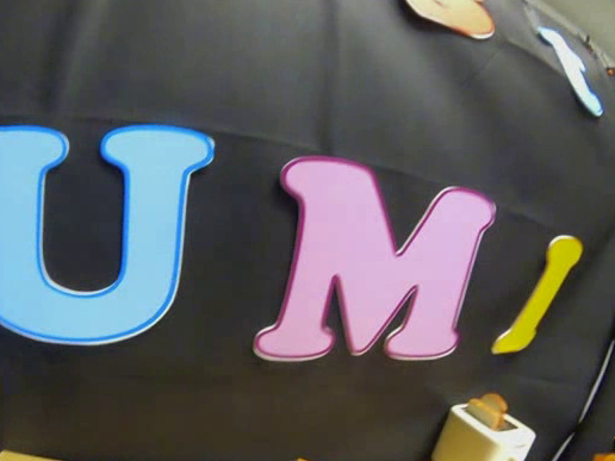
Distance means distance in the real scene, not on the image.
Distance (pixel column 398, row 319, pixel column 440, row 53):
50.2 cm
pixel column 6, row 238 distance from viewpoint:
36.4 cm
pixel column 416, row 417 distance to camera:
64.2 cm
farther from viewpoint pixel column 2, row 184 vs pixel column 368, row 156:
Pixel column 368, row 156
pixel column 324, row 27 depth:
50.1 cm
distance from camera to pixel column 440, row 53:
55.8 cm
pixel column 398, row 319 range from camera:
57.3 cm
